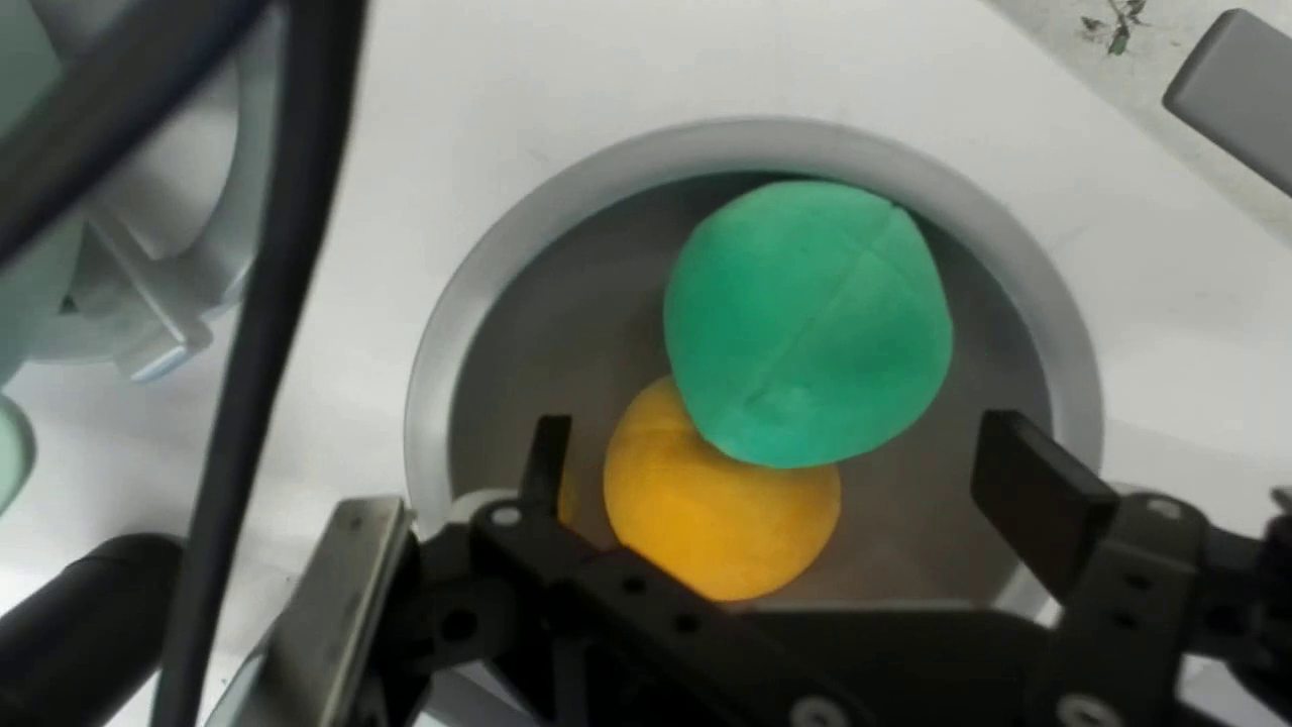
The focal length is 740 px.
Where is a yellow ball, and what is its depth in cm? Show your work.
Pixel: (729, 521)
Endpoints: (610, 445), (815, 555)
Size in the image = sqrt((815 - 610)^2 + (555 - 445)^2) = 233 px
Real size: about 5.6 cm
Depth = focal length * real size / size in the image = 740 * 5.6 / 233 = 17.8 cm
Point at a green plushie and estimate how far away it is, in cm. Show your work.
Pixel: (804, 299)
Endpoints: (765, 185), (845, 458)
Size in the image = sqrt((845 - 765)^2 + (458 - 185)^2) = 284 px
Real size: about 5.8 cm
Depth = focal length * real size / size in the image = 740 * 5.8 / 284 = 15.1 cm
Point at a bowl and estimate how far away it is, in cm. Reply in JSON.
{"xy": [545, 329], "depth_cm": 17.6}
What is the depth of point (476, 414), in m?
0.182
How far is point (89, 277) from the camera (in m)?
0.149
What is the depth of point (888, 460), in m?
0.187
